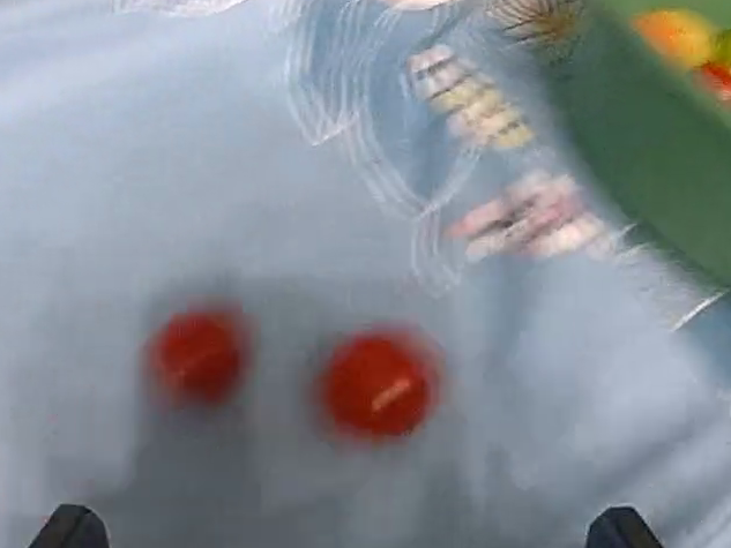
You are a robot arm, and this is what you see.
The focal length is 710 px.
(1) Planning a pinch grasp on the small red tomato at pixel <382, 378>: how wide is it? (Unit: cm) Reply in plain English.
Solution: 3.1 centimeters wide.
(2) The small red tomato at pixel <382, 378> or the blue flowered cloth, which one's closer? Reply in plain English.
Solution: Going with the small red tomato.
